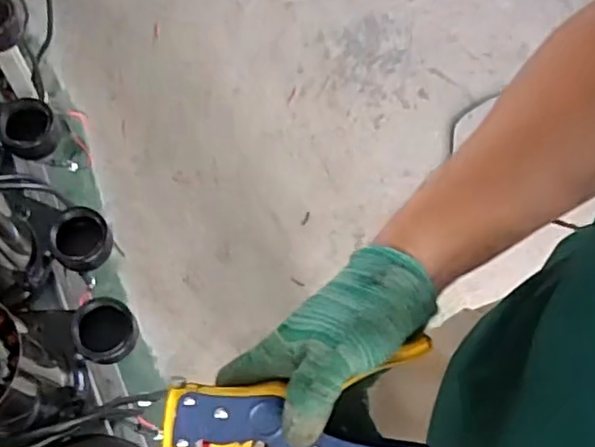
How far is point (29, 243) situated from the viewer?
0.58 metres

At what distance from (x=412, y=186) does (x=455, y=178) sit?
3.764 ft

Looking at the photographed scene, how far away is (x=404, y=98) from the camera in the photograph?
1652 mm

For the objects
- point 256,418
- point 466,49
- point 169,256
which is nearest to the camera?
point 256,418

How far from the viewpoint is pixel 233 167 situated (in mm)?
1514

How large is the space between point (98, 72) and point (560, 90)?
1250mm

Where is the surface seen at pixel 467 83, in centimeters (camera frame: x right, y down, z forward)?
(43.2, -35.8, 169.9)

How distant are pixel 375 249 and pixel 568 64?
0.555 ft

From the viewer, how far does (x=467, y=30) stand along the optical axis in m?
1.77

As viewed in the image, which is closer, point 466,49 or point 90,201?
point 90,201

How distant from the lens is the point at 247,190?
150.5 cm

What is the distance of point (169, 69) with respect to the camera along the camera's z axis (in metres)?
1.52

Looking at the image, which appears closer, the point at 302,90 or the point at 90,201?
the point at 90,201

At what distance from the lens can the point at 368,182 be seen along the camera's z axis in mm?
1553

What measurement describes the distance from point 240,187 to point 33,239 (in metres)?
0.93

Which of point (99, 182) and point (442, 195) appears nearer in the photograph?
point (442, 195)

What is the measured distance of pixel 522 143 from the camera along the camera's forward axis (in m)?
0.40

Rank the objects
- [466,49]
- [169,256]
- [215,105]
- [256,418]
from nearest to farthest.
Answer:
1. [256,418]
2. [169,256]
3. [215,105]
4. [466,49]

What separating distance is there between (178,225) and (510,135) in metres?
1.10

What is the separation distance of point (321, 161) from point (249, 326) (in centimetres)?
44.5

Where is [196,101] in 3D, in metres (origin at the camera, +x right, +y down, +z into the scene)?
(-0.247, -0.295, 1.547)

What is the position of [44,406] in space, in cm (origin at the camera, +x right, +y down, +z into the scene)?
(-21.4, 15.5, 51.8)

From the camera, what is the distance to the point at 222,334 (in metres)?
1.36
